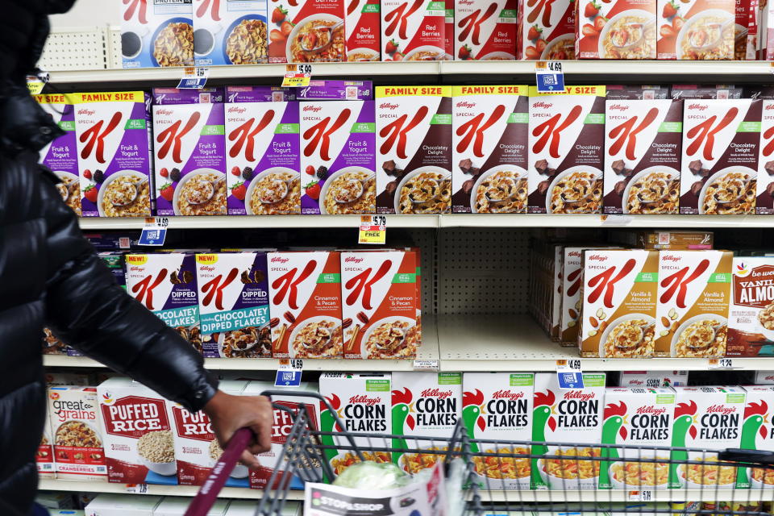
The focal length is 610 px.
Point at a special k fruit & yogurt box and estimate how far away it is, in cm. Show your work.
Position in the image: (262, 154)
Opposite edges: (255, 86), (267, 214)
Size in the image = √((267 − 255)² + (214 − 86)²) = 129 px
Physical size ≈ 31.6 cm
Depth = focal length × physical size ÷ size in the image = 610 × 31.6 ÷ 129 = 149.4 cm
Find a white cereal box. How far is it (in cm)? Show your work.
Position in the image: (568, 429)
Opposite edges: (561, 488), (584, 373)
Size in the image = √((584 − 561)² + (488 − 373)²) = 117 px
Physical size ≈ 29.4 cm
Depth = focal length × physical size ÷ size in the image = 610 × 29.4 ÷ 117 = 153.3 cm
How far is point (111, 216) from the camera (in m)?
1.557
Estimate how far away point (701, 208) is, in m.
1.497
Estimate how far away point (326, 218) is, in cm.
152.1
